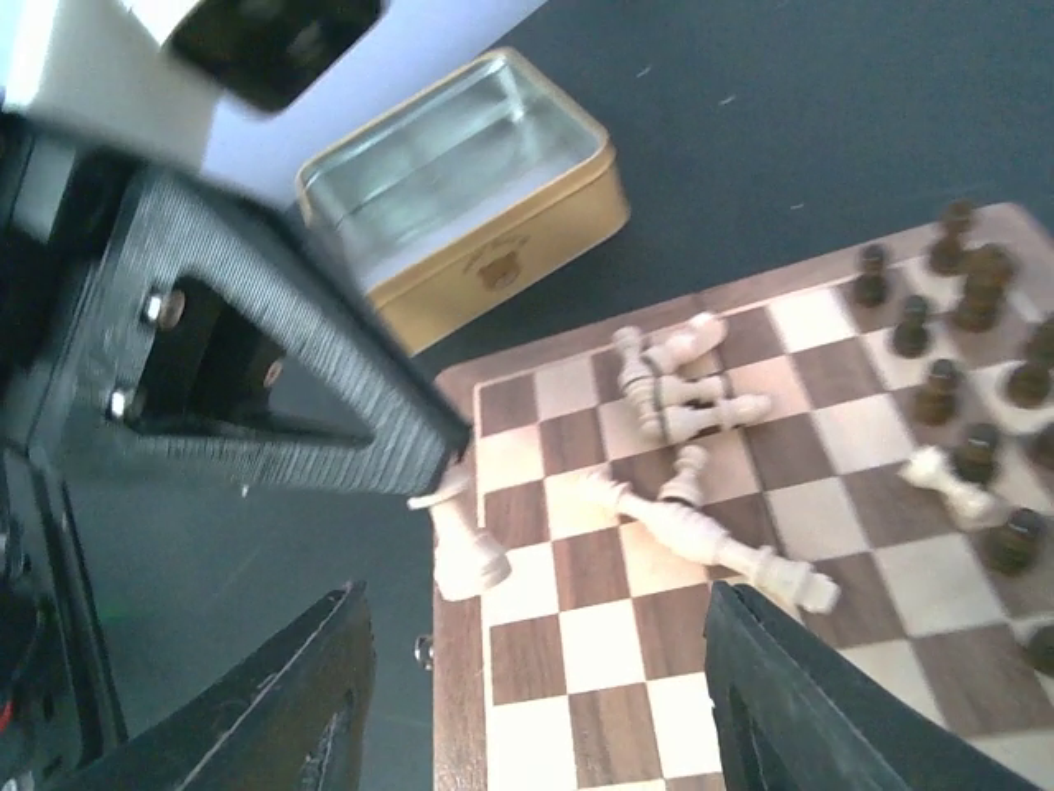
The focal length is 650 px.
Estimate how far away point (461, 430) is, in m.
0.142
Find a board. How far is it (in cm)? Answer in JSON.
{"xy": [572, 679], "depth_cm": 23.9}
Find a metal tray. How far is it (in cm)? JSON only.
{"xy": [437, 168], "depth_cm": 51.1}
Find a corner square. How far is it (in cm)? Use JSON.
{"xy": [524, 646], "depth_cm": 25.2}
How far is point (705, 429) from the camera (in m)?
0.275
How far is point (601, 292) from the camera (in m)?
0.377
